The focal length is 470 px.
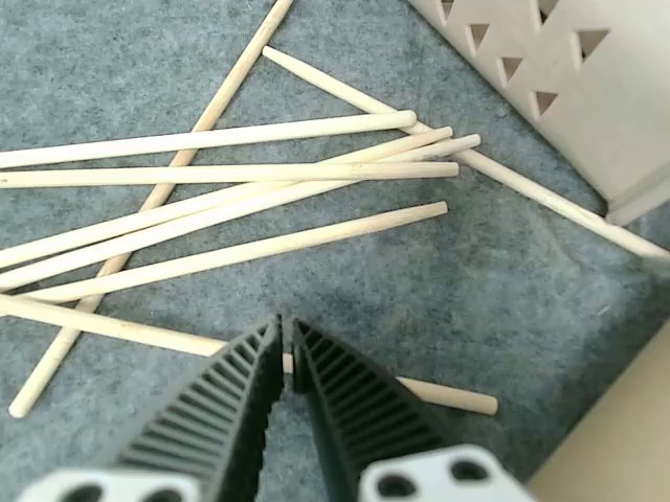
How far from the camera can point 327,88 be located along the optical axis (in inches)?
6.89

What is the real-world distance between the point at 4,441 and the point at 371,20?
192mm

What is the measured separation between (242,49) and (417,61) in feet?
0.218

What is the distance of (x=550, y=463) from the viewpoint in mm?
137

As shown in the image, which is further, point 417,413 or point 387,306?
point 387,306

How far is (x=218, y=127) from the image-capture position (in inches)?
6.75

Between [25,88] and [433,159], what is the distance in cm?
15.3

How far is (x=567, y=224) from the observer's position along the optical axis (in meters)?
0.155

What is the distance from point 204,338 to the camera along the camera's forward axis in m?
0.148

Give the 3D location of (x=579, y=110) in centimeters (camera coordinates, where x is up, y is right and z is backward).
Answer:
(4.2, 7.2, -14.1)

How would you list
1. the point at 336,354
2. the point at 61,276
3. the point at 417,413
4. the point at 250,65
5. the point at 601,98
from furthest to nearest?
the point at 250,65 → the point at 61,276 → the point at 601,98 → the point at 336,354 → the point at 417,413

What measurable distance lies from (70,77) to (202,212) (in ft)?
0.259

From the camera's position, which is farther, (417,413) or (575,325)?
(575,325)

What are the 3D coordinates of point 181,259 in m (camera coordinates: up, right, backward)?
(-0.003, -0.050, -0.153)

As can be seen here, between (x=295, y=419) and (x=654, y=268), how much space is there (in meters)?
0.122

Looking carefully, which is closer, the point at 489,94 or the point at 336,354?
the point at 336,354

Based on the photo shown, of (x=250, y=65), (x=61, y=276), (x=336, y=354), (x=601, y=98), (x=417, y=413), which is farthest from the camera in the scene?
(x=250, y=65)

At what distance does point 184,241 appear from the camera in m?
0.160

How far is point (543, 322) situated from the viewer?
0.484 feet

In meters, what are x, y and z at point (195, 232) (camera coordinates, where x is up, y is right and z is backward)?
(0.007, -0.048, -0.161)

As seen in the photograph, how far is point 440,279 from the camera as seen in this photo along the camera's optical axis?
0.153 m

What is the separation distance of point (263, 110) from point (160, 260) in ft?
0.214

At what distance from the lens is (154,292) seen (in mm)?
156
